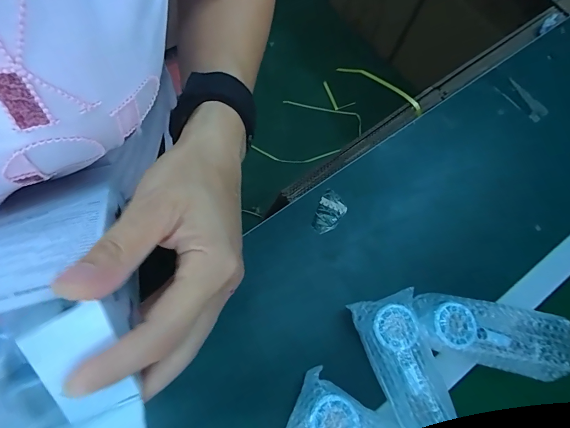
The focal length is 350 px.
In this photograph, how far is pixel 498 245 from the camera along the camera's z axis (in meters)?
0.667

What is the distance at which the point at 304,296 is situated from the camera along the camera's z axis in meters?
0.530

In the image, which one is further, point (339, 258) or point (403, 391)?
point (339, 258)

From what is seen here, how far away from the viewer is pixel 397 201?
65.6 cm

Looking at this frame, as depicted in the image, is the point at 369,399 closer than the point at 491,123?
Yes

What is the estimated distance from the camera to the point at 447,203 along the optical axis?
696mm

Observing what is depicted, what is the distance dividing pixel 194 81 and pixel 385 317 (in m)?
0.369

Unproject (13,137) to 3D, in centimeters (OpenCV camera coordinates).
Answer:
(-11.5, -3.2, 14.0)

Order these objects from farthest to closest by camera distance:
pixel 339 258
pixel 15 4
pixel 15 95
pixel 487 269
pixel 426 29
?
pixel 426 29
pixel 487 269
pixel 339 258
pixel 15 95
pixel 15 4

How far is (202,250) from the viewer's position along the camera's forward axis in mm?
166

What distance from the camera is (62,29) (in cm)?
12.4

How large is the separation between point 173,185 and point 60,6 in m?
0.085

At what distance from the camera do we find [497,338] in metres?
0.477

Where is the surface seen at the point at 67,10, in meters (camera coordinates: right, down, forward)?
(-0.080, -0.074, 0.122)

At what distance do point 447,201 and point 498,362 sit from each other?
303mm

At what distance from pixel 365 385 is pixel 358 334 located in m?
0.063

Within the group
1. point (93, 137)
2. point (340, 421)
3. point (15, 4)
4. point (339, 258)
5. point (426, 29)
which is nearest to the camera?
point (15, 4)

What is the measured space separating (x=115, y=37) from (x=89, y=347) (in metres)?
0.134

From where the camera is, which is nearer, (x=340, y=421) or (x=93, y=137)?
(x=93, y=137)

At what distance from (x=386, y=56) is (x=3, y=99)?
167.4 cm

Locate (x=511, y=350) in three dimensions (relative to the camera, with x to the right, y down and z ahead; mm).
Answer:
(285, 173, 475)

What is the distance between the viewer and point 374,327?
1.504 feet

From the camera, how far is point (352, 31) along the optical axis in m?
1.682
